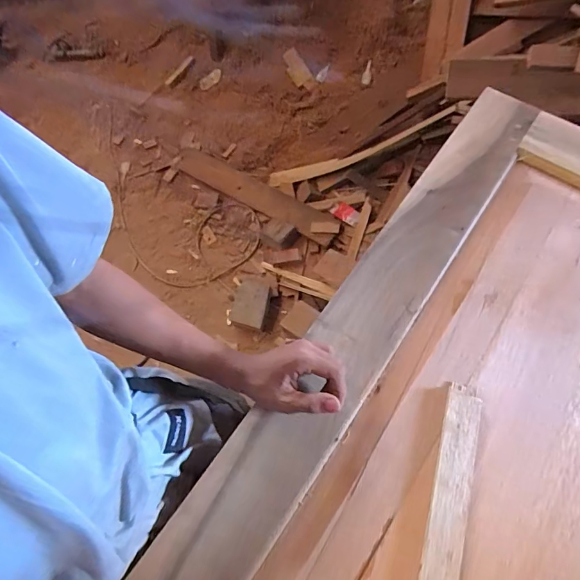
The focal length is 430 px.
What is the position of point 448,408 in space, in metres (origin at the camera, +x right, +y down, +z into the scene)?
(0.182, 0.136, 0.497)

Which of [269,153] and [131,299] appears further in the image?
[269,153]

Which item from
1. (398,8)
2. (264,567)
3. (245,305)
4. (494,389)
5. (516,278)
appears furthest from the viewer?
(398,8)

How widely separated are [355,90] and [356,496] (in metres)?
1.734

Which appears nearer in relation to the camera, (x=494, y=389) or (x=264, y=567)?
(x=264, y=567)

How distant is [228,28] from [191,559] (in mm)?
2283

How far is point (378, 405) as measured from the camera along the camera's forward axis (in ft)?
1.690

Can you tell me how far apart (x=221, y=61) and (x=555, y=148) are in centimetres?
191.8

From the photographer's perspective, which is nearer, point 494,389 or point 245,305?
point 494,389

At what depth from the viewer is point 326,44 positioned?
77.60 inches

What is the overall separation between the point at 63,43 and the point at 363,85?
170.3 cm

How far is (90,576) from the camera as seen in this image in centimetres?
33.2

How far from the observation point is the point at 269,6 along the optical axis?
1925 millimetres

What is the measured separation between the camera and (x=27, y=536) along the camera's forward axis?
11.42 inches

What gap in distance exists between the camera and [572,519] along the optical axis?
1.498ft

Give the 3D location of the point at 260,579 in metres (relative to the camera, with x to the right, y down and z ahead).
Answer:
(-0.030, 0.292, 0.438)

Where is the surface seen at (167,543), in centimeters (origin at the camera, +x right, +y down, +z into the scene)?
(-12.4, 25.6, 44.0)

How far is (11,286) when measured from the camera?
0.963ft

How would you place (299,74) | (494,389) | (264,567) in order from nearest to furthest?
1. (264,567)
2. (494,389)
3. (299,74)

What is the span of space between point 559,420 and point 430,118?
1238 mm

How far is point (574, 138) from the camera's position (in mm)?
675

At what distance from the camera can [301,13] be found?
1831mm

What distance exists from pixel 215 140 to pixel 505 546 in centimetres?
196.2
